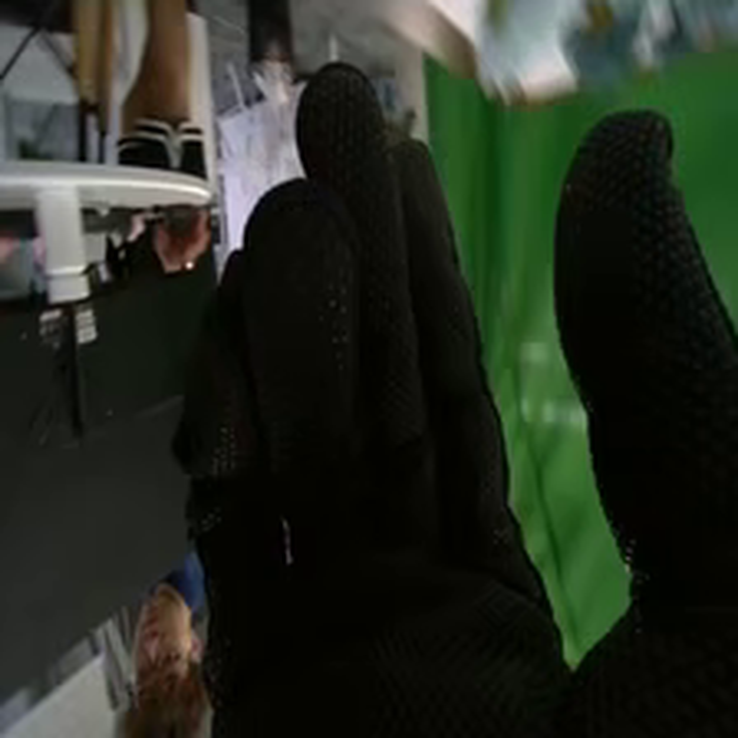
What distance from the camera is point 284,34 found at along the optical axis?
1.846m

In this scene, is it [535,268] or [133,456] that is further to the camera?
[535,268]

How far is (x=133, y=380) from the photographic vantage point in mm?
833

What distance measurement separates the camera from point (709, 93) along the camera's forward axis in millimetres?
1004

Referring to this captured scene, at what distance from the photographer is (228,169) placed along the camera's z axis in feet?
10.740

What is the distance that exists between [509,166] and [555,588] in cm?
87.8

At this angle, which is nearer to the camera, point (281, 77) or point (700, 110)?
point (700, 110)

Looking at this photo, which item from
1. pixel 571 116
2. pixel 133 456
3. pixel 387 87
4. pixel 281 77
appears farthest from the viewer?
pixel 387 87

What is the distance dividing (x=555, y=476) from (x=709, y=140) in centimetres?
69.7

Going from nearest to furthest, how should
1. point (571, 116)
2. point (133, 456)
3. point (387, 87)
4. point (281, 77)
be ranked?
1. point (133, 456)
2. point (571, 116)
3. point (281, 77)
4. point (387, 87)

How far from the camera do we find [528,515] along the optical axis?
137.1 centimetres

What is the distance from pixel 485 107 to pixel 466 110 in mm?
70

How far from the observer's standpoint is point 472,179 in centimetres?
139.6

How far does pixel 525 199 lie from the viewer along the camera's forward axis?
1.312 metres

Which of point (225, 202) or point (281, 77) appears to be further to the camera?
point (225, 202)

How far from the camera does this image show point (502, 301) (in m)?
1.371

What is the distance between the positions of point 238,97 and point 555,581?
2.936 m

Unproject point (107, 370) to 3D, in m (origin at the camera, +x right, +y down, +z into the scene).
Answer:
(-0.576, 0.006, 0.801)

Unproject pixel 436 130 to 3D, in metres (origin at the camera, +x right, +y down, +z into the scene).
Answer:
(0.242, -0.504, 1.410)

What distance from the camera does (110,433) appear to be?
0.821 metres

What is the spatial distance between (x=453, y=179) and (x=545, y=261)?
0.375 metres

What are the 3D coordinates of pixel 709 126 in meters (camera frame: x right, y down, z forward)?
(0.922, -0.368, 1.010)

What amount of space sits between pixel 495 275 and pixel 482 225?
11.7 cm
